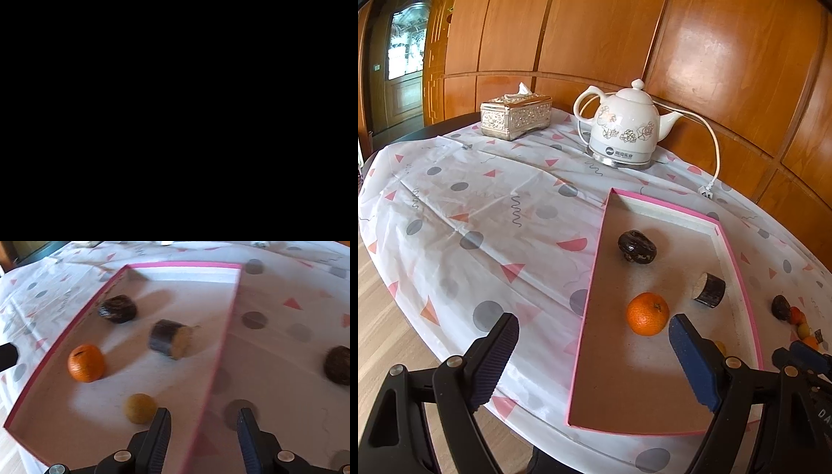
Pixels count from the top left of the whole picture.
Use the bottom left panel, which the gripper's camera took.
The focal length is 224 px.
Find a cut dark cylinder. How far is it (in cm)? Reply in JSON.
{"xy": [171, 339], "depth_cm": 19.8}
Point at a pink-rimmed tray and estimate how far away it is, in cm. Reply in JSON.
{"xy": [193, 367], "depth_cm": 21.4}
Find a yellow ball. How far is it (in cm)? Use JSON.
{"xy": [140, 408], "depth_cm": 16.7}
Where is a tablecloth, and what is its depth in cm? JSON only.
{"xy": [299, 333], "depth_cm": 23.9}
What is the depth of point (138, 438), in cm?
8.7
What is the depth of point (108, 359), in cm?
23.2
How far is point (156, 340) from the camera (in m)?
0.204
